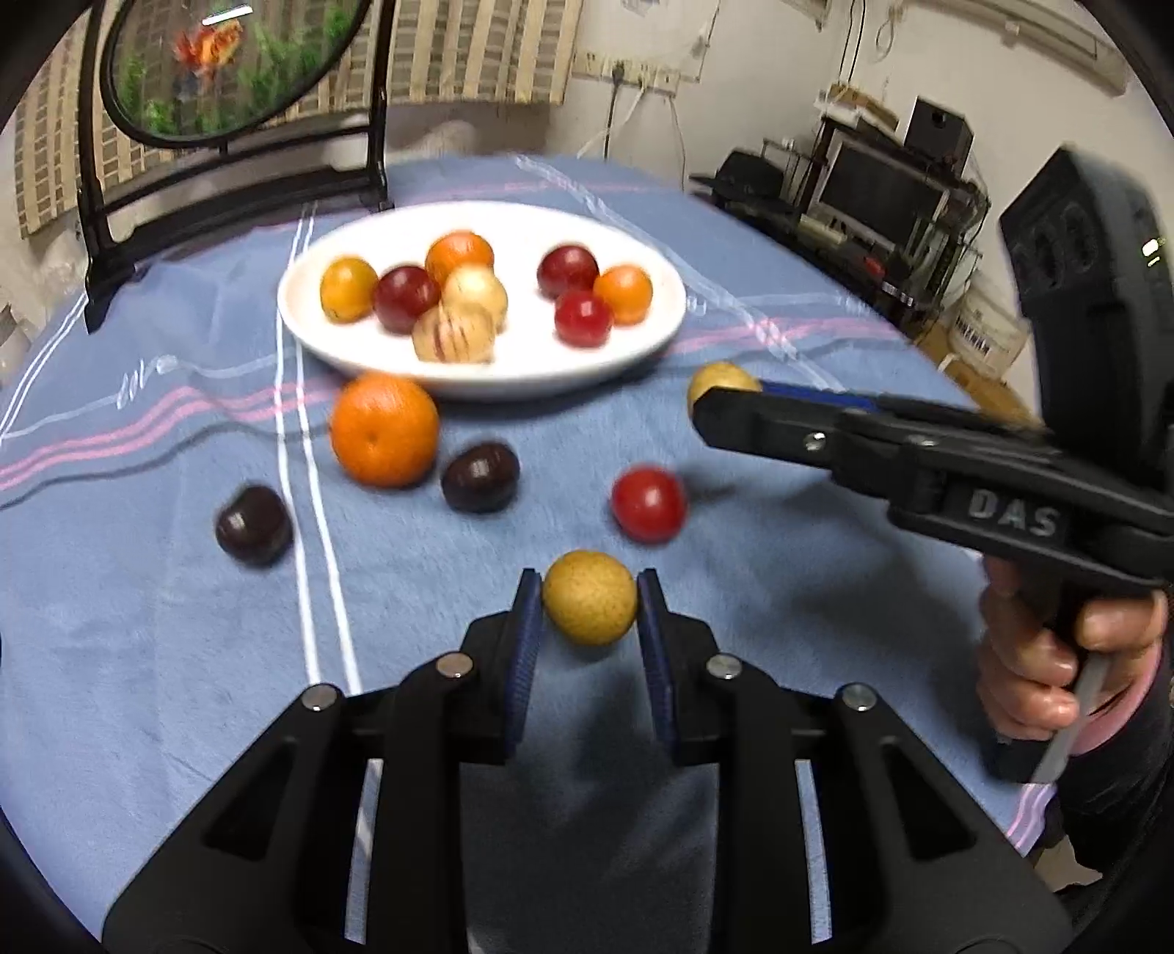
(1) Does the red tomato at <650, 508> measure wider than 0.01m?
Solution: Yes.
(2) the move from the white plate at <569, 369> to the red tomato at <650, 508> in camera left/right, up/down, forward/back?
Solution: Right: 0.031m, down: 0.055m, back: 0.022m.
